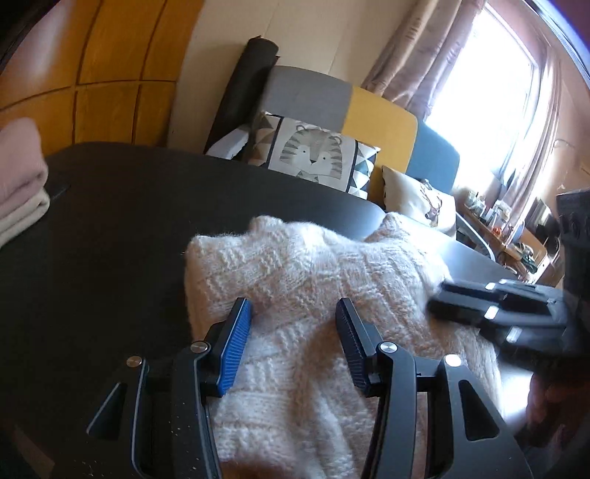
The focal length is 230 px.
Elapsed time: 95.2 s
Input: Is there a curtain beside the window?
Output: Yes, there is a curtain beside the window.
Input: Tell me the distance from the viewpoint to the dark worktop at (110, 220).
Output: 20 cm.
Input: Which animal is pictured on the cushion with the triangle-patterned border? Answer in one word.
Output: Tiger
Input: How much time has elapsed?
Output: The elapsed time is 95.2 s.
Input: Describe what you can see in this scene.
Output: Black gripper fingers are in front of a cream knitted item on a dark surface, with folded fabric at the left edge. Behind it are cushions, a padded panel in grey, yellow and blue, and a bright window with curtains. A cluttered table stands near the window.
